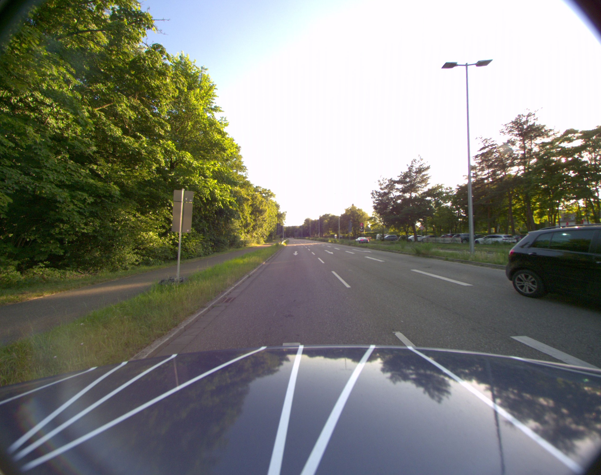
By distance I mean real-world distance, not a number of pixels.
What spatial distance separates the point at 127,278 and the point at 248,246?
25.3m

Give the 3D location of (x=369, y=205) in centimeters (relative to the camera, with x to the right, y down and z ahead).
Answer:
(1379, -693, 4277)

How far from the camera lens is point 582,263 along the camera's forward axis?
3.81 metres

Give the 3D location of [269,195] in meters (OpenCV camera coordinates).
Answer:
(-9.77, -13.42, 63.41)

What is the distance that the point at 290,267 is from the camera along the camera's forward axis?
11486 mm

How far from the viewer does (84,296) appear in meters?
5.86

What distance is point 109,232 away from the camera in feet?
28.8

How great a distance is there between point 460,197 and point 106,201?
58.7 metres

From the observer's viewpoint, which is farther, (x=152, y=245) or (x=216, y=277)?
(x=152, y=245)

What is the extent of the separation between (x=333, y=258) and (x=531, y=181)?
36.6 metres

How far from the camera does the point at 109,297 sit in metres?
5.86

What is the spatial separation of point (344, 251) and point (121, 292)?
18031 millimetres

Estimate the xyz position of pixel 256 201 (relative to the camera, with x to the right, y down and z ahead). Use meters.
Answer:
(-7.82, -6.61, 36.41)

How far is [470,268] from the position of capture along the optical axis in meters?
9.53

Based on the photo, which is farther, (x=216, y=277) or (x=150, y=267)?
(x=150, y=267)

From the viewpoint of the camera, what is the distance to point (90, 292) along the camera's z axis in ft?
20.8

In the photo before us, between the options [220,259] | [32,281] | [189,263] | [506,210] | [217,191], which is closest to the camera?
[32,281]

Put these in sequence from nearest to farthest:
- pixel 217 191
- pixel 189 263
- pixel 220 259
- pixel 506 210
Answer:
pixel 189 263 → pixel 217 191 → pixel 220 259 → pixel 506 210

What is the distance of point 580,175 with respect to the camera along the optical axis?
2745 centimetres

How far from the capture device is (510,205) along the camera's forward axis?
3903 cm

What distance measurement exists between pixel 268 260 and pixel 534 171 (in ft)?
136

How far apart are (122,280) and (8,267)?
3142 millimetres
